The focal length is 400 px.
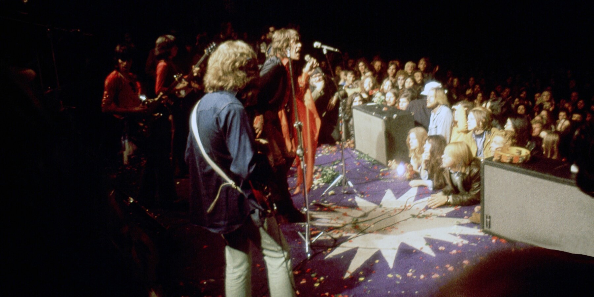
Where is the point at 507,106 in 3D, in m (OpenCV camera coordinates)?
(3.10, -0.62, 5.87)

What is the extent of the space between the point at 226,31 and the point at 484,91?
5.77 m

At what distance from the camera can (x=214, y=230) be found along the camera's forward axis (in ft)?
7.43

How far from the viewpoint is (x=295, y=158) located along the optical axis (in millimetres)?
4359

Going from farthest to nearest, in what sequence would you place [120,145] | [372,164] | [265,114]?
[120,145] > [372,164] > [265,114]

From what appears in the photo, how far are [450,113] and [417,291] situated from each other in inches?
120

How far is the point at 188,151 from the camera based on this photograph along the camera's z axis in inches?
92.3

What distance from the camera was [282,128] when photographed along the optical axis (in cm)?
429

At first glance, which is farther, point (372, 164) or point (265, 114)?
point (372, 164)

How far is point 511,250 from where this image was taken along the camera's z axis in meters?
3.48

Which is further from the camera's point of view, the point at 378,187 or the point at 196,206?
the point at 378,187

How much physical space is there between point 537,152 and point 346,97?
11.4ft

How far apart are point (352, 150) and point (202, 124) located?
5.40 metres

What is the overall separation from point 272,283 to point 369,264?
1.34 m

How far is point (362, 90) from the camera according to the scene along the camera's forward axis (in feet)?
25.7

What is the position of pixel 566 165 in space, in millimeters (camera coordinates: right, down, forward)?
(2210, 142, 3268)

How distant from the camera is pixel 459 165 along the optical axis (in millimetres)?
4535

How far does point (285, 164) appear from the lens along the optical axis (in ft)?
13.5

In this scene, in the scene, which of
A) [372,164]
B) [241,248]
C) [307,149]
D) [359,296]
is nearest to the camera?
[241,248]

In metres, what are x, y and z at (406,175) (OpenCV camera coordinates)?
(1.53, 0.37, 5.57)

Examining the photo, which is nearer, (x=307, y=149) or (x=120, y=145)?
(x=307, y=149)

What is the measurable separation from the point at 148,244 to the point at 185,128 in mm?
2634

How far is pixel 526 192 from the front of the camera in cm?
334
